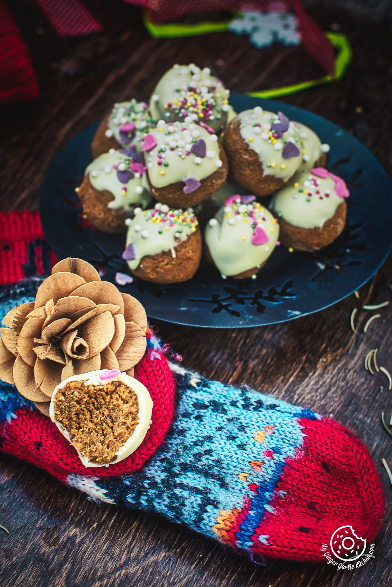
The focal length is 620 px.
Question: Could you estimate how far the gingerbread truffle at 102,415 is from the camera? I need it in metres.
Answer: 0.249 metres.

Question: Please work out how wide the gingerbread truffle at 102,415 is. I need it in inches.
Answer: 1.6 inches.

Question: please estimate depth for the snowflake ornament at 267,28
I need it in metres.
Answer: 0.454 metres.

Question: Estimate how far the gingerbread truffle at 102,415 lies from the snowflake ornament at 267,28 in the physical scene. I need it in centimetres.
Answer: 32.9 centimetres.

